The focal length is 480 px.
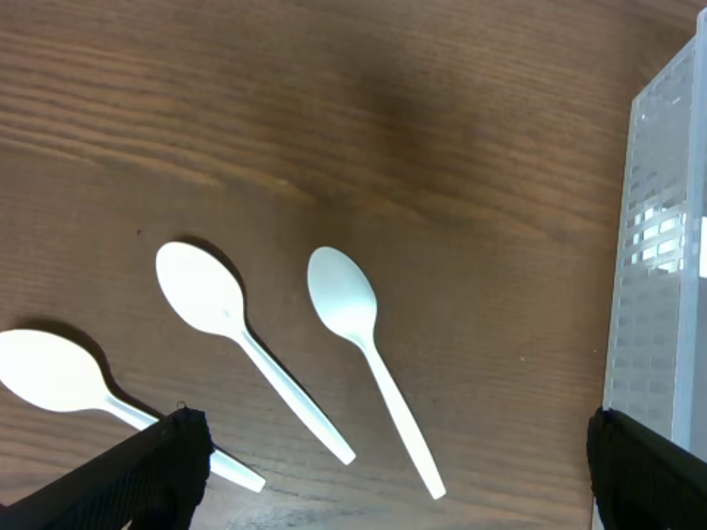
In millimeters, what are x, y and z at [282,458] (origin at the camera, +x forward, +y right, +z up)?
(288, -42, -115)

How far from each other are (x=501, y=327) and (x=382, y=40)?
0.725ft

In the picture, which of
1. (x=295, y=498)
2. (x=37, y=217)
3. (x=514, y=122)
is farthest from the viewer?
(x=514, y=122)

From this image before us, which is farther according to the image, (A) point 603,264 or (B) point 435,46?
(B) point 435,46

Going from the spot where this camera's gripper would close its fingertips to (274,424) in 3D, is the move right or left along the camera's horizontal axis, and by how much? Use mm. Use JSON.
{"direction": "left", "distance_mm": 54}

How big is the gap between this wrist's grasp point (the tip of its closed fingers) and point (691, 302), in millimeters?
213

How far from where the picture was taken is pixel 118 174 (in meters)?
0.32

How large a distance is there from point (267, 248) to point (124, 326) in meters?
0.10

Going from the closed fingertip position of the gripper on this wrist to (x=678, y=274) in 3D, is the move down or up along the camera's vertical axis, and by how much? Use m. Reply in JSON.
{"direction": "up", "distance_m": 0.029}

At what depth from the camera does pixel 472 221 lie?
1.055ft

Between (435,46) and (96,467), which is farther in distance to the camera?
(435,46)

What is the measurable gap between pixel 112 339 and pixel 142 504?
0.24m

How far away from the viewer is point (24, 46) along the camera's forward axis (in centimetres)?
33.1

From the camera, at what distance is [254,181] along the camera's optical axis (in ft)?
1.05

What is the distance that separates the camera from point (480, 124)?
1.103 ft

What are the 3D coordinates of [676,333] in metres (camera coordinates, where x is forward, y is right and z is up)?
(0.237, 0.170, -0.036)

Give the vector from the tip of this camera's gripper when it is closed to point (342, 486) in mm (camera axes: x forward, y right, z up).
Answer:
(191, -13, -98)

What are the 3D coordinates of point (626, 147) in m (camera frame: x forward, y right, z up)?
(0.339, 0.203, 0.087)

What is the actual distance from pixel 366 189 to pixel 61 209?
0.626 feet

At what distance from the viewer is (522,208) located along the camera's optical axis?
1.067 feet

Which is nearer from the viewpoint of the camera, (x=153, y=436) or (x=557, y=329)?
(x=153, y=436)

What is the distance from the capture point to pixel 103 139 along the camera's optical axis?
32.1 cm

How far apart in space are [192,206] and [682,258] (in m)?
0.29

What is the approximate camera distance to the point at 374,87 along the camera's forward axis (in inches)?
13.28

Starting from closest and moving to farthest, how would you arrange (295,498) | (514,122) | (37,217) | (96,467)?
(96,467), (295,498), (37,217), (514,122)

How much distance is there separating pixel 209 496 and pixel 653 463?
0.885ft

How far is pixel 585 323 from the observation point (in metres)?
0.31
